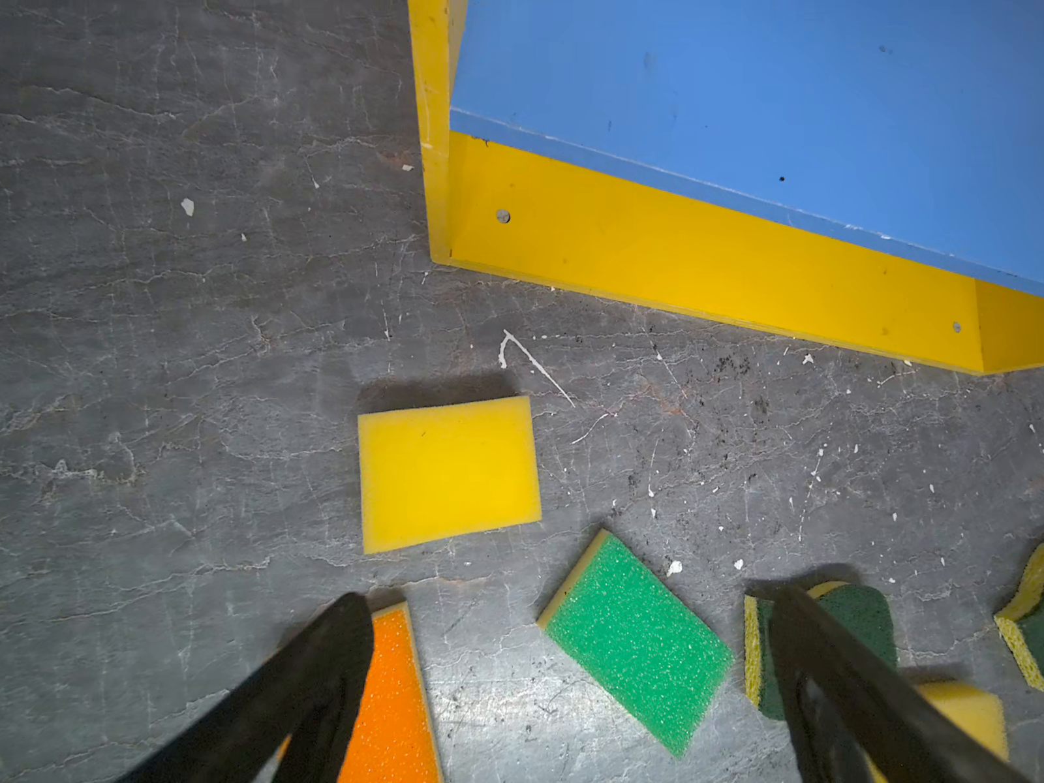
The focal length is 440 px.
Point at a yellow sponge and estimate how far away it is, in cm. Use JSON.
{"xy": [450, 477], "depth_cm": 25.1}
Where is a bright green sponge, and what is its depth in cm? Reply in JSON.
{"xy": [620, 624], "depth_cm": 27.2}
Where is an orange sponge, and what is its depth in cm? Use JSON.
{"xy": [393, 740], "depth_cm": 23.1}
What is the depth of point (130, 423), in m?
0.240
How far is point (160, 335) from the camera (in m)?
0.251
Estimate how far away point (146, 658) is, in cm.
22.6
